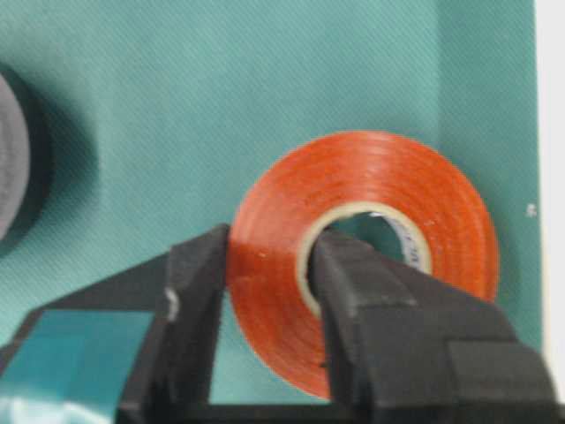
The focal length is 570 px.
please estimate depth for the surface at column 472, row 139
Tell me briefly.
About 6.8 in from the camera.
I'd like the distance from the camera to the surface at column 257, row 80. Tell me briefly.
Somewhere near 6.7 in.
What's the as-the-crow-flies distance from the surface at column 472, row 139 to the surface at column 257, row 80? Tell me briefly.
Looks like 2.6 in.
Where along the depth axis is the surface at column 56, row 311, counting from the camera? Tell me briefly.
The surface at column 56, row 311 sits about 3.4 in away.
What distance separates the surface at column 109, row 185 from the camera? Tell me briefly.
About 6.6 in.
